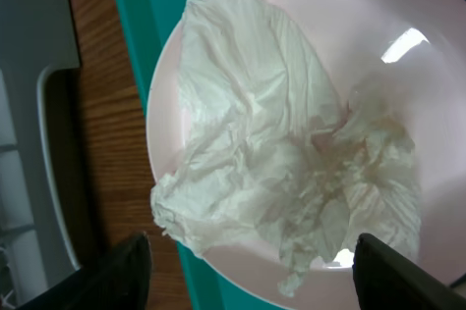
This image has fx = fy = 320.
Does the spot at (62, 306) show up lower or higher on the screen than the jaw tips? Lower.
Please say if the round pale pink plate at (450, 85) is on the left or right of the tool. Right.
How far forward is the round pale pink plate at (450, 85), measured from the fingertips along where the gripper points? 6.7 cm.
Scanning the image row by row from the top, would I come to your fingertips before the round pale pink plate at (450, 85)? No.
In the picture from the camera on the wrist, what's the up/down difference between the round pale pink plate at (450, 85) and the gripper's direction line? Up: 3.1 cm.
